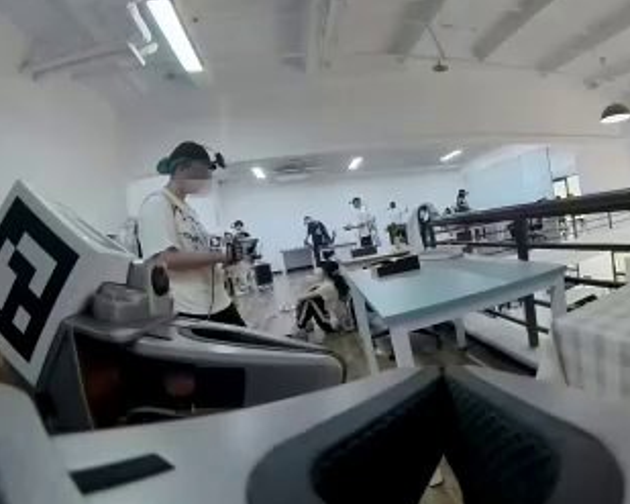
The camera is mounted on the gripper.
| the surface at (247, 109) depth (from camera) | 4.20m |
| the surface at (498, 25)–the surface at (361, 88) distance | 2.07m |
| viewer distance to the surface at (361, 88) | 3.98m |
| distance from camera to the surface at (498, 25) | 2.88m |
| camera depth of the surface at (571, 25) | 2.44m |
| the surface at (333, 105) depth from viewpoint | 4.06m |
| the surface at (512, 286) depth from viewpoint | 0.97m |
| the surface at (508, 217) camera depth | 1.52m |
